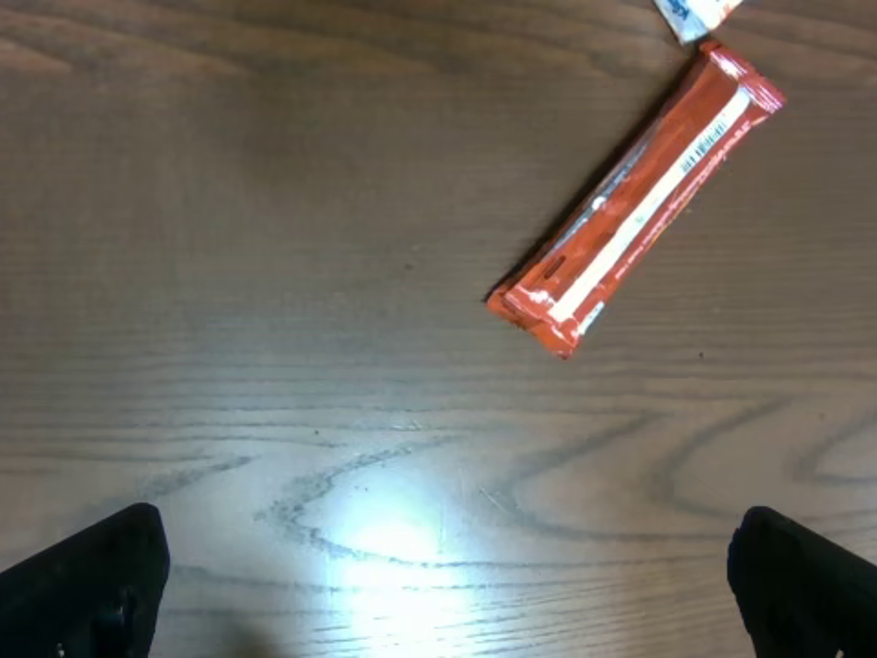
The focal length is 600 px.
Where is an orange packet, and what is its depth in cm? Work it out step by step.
Pixel: (552, 298)
Opposite edges: (526, 330), (750, 65)
Size in pixels = √((750 - 526)² + (330 - 65)²) = 347 px
Real size ≈ 17.3 cm
Depth = focal length · real size / size in pixels = 600 · 17.3 / 347 = 29.9 cm
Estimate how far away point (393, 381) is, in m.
0.301
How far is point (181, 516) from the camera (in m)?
0.286
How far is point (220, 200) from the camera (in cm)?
27.4
